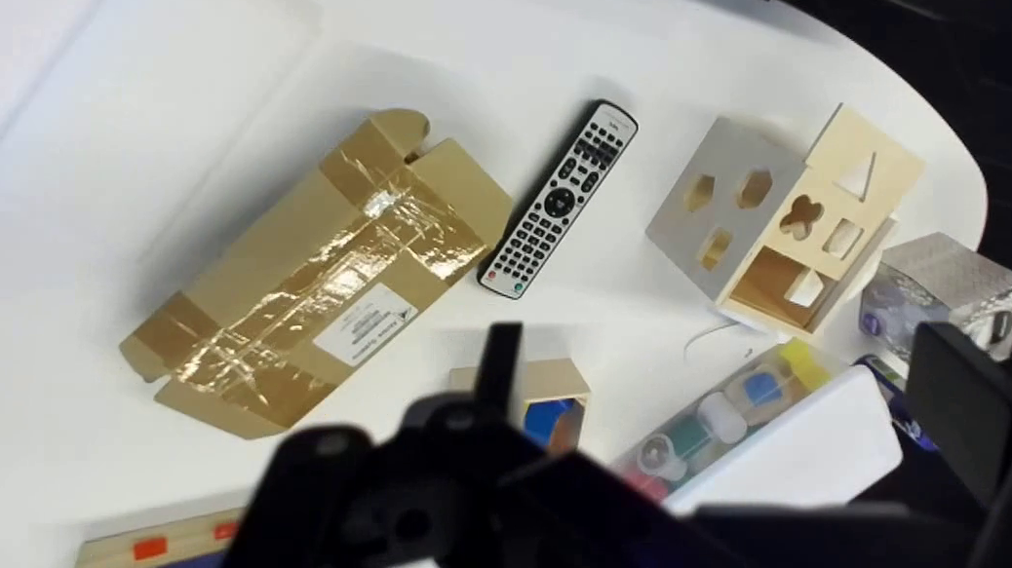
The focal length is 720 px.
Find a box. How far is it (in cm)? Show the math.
Location: (385, 225)
Edges: (181, 411), (466, 152)
Size in pixels = √((466 − 181)² + (411 − 152)²) = 385 px
Physical size ≈ 30.7 cm
Depth = focal length × physical size / size in pixels = 720 × 30.7 / 385 = 57.4 cm
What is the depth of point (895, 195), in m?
0.66
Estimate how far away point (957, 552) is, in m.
0.09
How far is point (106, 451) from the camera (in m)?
0.63
